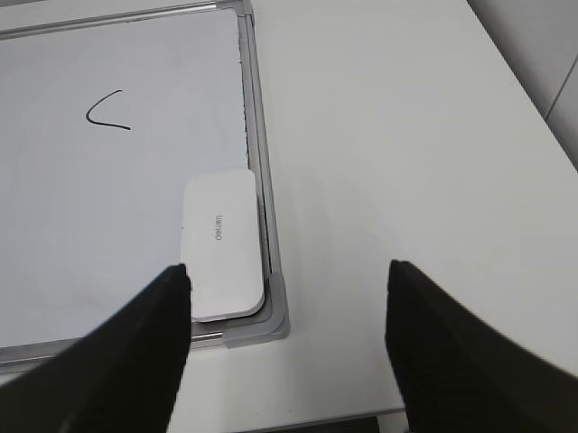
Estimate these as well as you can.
the spot at x=377, y=259 z-depth = 35.6 cm
depth to the spot at x=65, y=170 = 43.3 cm
the spot at x=331, y=373 depth from viewpoint = 30.8 cm
the spot at x=199, y=215 depth (from camera) = 36.6 cm
depth at the spot at x=9, y=259 = 37.8 cm
estimated 3D distance, the spot at x=65, y=170 to the spot at x=60, y=161 = 1.5 cm
the spot at x=324, y=156 depth estimate = 42.3 cm
range to the spot at x=60, y=161 = 44.0 cm
